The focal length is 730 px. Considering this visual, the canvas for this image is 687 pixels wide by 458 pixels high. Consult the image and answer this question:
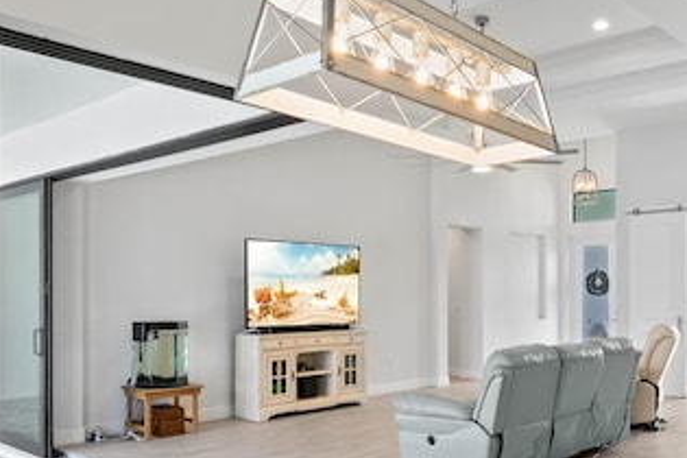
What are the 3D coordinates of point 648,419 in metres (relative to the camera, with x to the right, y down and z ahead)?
(2.92, 1.82, 6.60)

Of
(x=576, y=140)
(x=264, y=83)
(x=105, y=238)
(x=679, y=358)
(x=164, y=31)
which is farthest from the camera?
(x=576, y=140)

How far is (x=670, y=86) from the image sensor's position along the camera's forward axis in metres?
7.34

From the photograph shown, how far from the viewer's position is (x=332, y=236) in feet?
30.1

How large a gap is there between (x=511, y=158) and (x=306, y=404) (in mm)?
5472

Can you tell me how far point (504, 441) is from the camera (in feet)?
14.9

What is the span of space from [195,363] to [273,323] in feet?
3.00

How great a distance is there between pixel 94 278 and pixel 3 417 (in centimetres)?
152

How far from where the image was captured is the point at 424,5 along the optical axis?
2.25 metres

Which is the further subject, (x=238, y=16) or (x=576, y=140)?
(x=576, y=140)

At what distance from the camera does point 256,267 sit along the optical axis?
26.1 ft

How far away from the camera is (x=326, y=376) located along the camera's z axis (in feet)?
27.7

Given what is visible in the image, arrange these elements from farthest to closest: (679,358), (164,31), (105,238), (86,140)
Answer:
(679,358)
(105,238)
(86,140)
(164,31)

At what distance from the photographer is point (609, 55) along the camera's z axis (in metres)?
7.08

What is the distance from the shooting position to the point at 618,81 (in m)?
7.60

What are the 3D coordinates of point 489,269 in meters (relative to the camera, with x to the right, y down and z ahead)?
(2.23, 0.62, 10.99)

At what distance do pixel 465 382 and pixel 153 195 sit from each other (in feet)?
17.4

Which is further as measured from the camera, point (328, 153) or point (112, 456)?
point (328, 153)

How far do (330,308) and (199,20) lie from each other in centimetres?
548

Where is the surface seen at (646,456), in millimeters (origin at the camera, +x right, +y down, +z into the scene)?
(2443, 1834, 5539)

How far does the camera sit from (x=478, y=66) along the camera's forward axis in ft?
8.37

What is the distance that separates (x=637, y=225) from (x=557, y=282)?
3242 mm

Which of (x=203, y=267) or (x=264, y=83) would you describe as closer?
(x=264, y=83)
